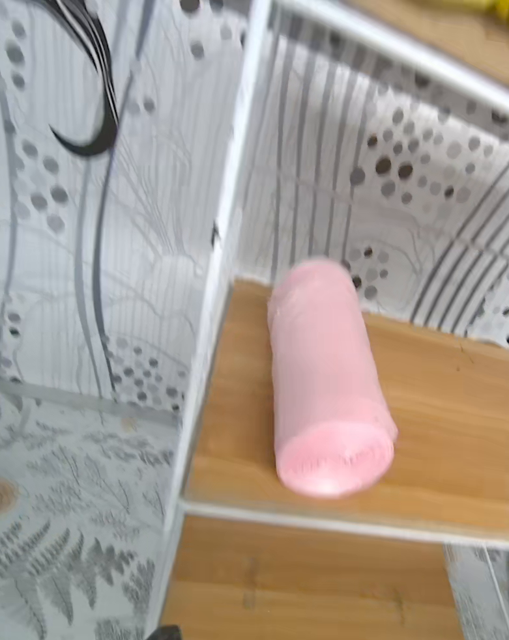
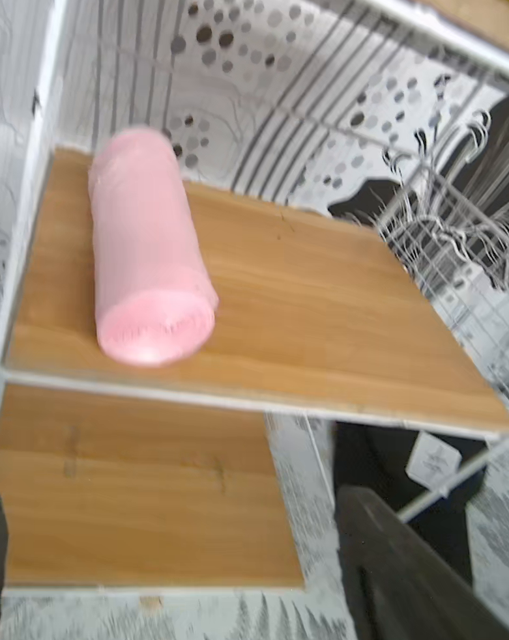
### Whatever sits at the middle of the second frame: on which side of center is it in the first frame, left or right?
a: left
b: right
b

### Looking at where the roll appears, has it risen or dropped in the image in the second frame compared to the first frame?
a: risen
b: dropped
a

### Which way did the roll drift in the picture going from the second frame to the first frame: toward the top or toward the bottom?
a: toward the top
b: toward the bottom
b

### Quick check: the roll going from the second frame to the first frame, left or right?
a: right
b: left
a

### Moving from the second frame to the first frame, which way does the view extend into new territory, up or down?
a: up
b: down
a

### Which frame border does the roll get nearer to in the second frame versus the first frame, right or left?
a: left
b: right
a

